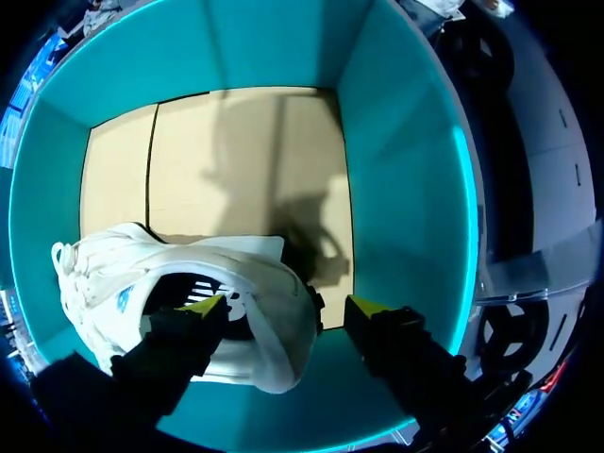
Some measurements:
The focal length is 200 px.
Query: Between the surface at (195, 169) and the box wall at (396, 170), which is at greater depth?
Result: The surface at (195, 169) is deeper.
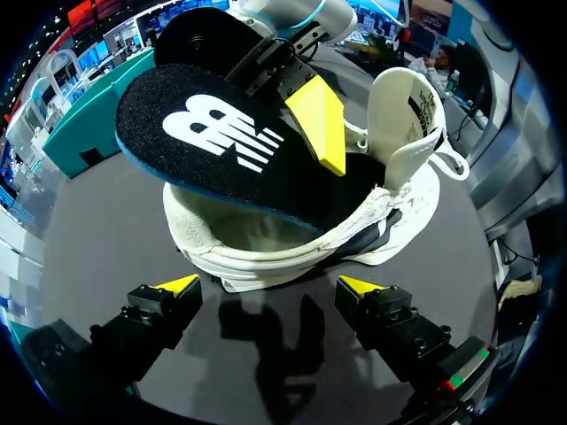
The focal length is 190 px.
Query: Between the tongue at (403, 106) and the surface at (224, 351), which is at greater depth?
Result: The surface at (224, 351) is deeper.
